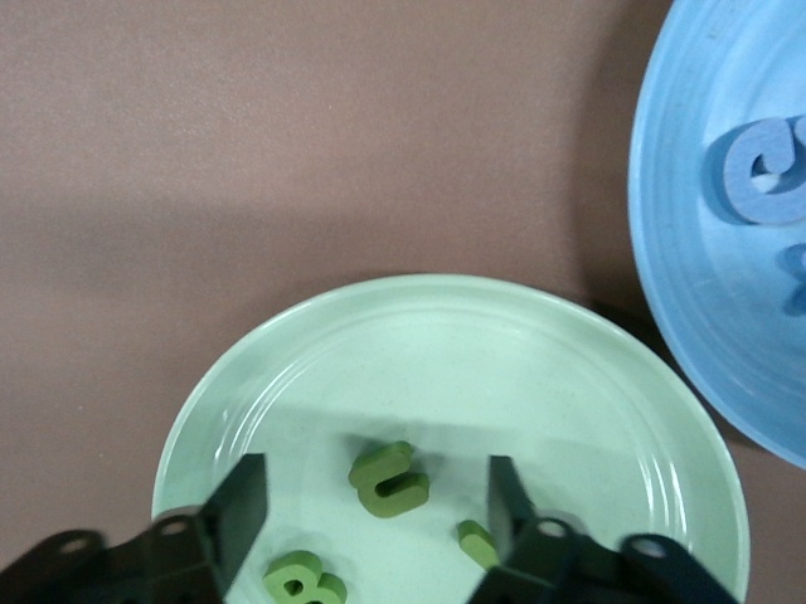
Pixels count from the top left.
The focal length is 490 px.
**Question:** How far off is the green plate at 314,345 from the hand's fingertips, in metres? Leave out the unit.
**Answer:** 0.054

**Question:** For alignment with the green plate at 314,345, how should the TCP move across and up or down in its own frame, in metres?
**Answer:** 0.022 left, 0.049 up

